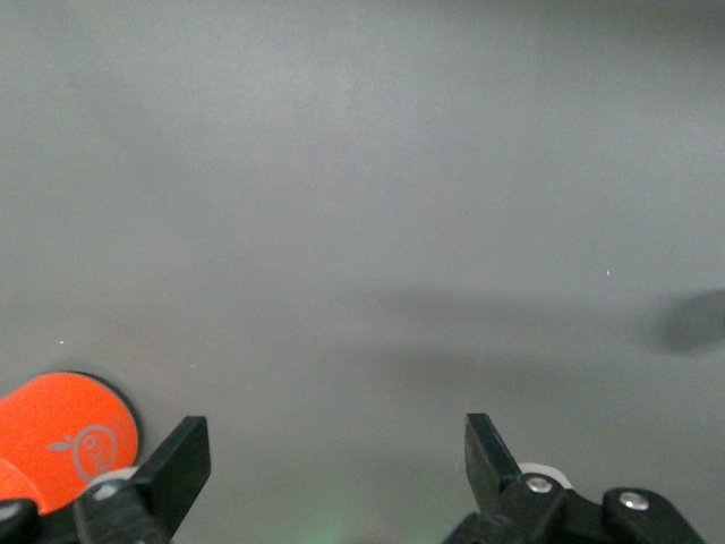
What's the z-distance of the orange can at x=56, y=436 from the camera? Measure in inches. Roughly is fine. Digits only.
20
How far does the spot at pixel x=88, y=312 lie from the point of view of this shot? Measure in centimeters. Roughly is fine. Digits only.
59
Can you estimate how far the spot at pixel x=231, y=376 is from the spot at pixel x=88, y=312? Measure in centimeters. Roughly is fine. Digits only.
21
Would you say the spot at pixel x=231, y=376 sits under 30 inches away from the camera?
yep
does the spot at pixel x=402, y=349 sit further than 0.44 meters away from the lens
yep
